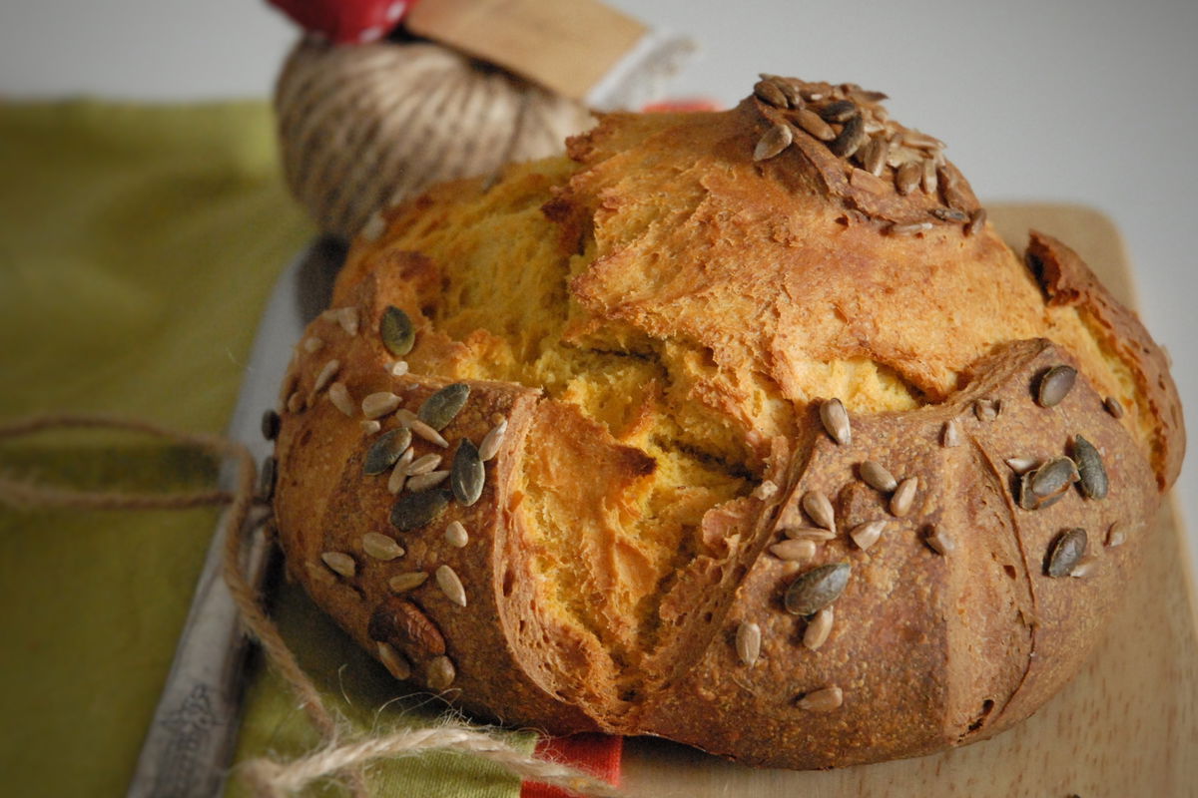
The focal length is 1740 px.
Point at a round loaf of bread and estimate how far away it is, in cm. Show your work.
Pixel: (727, 443)
Endpoints: (282, 421), (1180, 457)
Apparent span = √((1180 - 282)² + (457 - 421)²) = 899 px
True span ≈ 18.4 cm
Depth = focal length × true span / apparent span = 1740 × 18.4 / 899 = 35.6 cm
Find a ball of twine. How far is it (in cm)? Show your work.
Pixel: (403, 124)
Endpoints: (280, 136), (586, 109)
Apparent span = √((586 - 280)² + (136 - 109)²) = 307 px
True span ≈ 9.0 cm
Depth = focal length × true span / apparent span = 1740 × 9.0 / 307 = 51.0 cm
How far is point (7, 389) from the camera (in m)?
0.53
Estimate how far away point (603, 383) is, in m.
0.36
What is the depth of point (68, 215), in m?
0.57
